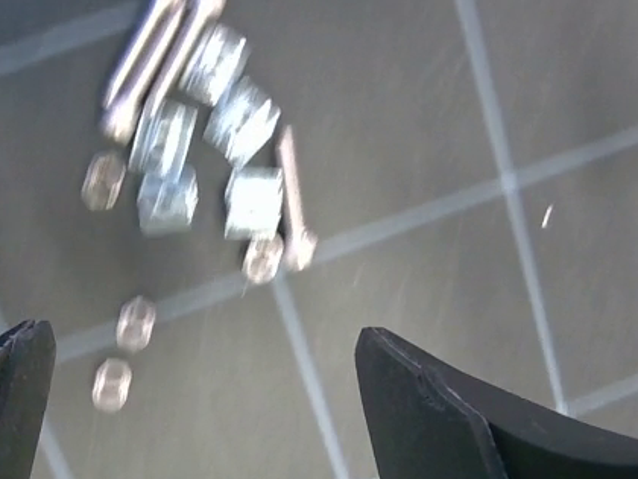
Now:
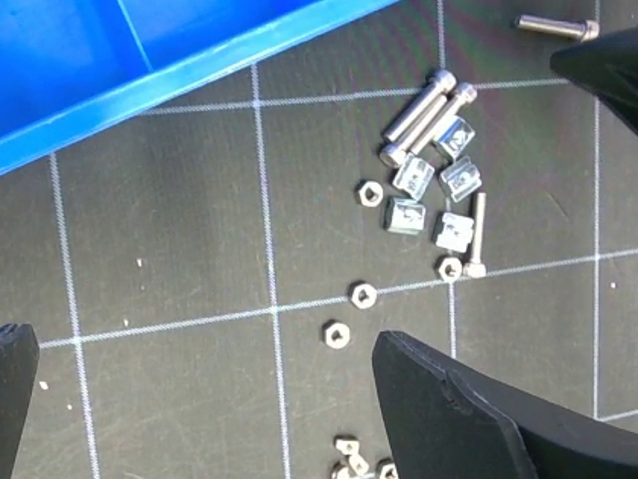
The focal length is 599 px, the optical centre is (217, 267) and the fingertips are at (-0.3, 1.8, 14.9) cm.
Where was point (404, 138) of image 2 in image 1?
[127, 94]
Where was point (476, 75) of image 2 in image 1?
out of view
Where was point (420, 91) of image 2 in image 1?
[136, 22]
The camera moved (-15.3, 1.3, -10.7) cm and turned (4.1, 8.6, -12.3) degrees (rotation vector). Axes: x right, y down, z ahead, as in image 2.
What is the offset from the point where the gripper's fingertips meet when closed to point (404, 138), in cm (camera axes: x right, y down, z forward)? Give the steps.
Same point in image 1: (127, 94)
Lens distortion: small
Without the rotation = (127, 94) rotated by (-4.1, -8.6, 12.3) degrees = (71, 110)
Shift in x = 71 − 404 = -333 px
Pixels from centre = 71 − 217 = -146 px
Depth = (focal length × move right − pixels from centre × move ahead) ÷ shift = (599 × (-15.3) − (-146) × (-10.7)) ÷ (-333) = (-9164.7 − 1562.2) ÷ (-333) = -10726.9 ÷ (-333) = 32.2 cm
Right of the camera = (x − centre x) × depth ÷ focal length = (404 − 217) × 32.2 ÷ 599 = 10.1 cm
Down from the camera = (y − centre y) × depth ÷ focal length = (138 − 267) × 32.2 ÷ 599 = -6.9 cm
From the fingertips = (right, down, depth) − fingertips = (10.1, -6.9, 32.2) − (-0.3, 1.8, 14.9) = (10.4, -8.7, 17.3) cm
Between the fingers? no
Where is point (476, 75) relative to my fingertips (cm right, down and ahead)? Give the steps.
Same point in image 1: out of view, so can't triangulate
Depth by eye ≈ 33.3 cm
Right of the camera ≈ 14.6 cm
Down from the camera ≈ -10.8 cm
From the fingertips = (right, down, depth) − fingertips = (14.6, -10.8, 33.3) − (-0.3, 1.8, 14.9) = (14.9, -12.6, 18.4) cm
Between the fingers? no
